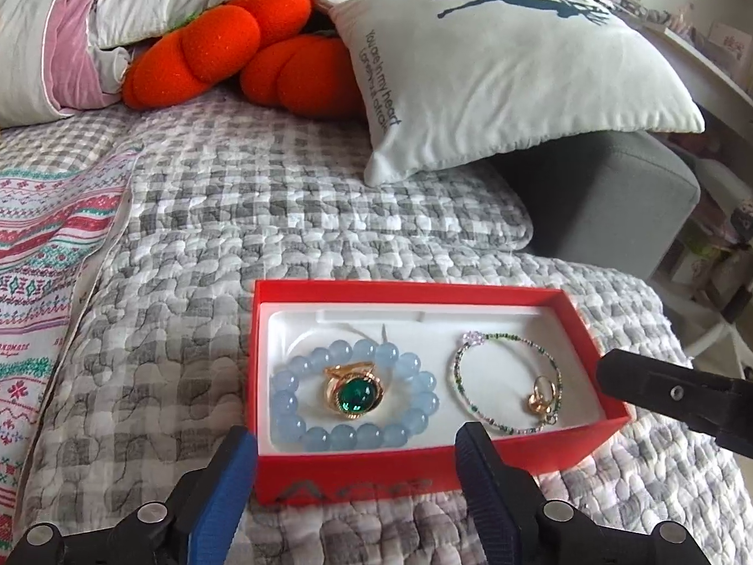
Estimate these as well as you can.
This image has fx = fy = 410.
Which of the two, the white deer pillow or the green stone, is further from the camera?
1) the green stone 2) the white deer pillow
2
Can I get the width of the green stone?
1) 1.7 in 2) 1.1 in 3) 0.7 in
3
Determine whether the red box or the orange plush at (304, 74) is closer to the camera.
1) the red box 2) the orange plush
1
